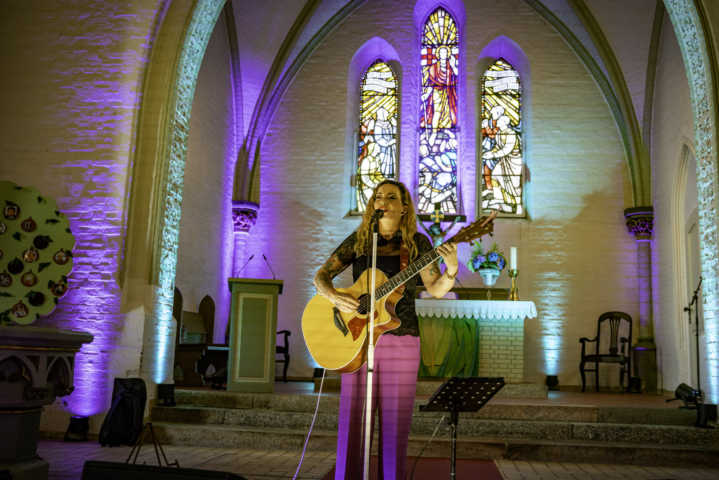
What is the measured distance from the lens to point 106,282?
6671mm

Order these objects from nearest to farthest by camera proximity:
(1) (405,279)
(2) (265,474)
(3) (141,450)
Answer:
1. (1) (405,279)
2. (2) (265,474)
3. (3) (141,450)

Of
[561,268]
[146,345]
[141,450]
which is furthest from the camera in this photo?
[561,268]

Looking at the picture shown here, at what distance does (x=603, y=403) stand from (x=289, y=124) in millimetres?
7375

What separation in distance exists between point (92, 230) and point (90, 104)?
145 centimetres

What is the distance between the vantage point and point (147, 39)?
7.16m

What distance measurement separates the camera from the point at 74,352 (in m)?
5.01

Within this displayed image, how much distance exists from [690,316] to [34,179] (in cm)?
843

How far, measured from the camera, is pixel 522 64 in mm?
11574

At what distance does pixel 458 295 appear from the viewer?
9.18 meters

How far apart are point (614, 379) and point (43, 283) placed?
329 inches

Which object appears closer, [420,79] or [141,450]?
[141,450]

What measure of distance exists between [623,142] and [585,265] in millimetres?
2242

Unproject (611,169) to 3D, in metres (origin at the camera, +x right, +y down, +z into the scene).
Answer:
(4.32, -1.22, 10.70)

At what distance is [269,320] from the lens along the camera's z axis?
270 inches

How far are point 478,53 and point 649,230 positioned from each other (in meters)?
4.32

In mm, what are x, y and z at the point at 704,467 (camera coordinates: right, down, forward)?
(3083, 2025, 5521)

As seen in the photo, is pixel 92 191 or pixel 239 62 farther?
pixel 239 62

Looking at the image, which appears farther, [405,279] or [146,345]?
[146,345]

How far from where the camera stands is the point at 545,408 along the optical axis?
20.5 feet

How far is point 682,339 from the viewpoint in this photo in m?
9.11

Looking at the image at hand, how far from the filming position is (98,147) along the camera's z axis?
6.99m

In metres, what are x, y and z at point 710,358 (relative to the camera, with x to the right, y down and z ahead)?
(3.50, 1.18, 6.17)
